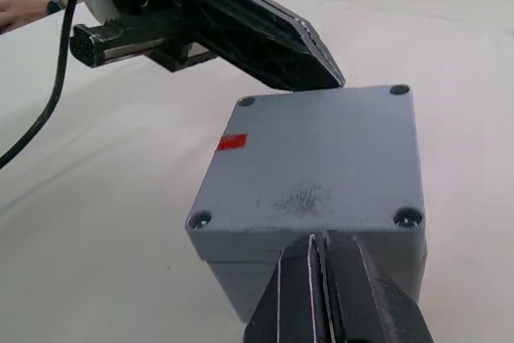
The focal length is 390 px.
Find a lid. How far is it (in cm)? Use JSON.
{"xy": [313, 162], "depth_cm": 12.0}
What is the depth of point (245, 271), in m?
0.114
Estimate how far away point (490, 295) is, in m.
0.137
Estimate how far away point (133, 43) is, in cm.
13.5
